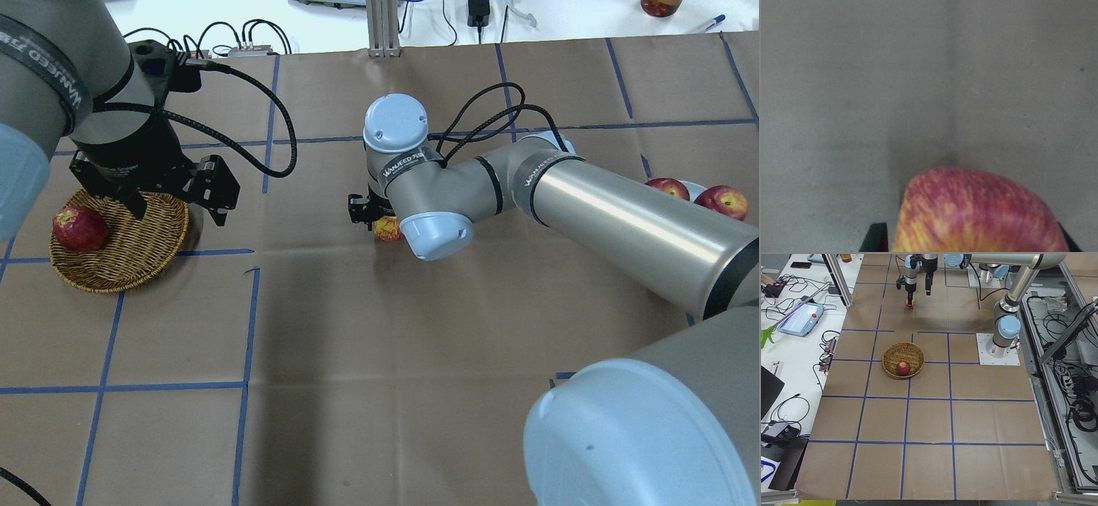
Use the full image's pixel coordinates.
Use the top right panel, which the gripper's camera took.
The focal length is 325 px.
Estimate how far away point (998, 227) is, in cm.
9.8
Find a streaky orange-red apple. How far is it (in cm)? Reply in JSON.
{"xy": [980, 231], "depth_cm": 9.7}
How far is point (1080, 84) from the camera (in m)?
0.154
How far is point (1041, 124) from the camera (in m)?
0.156
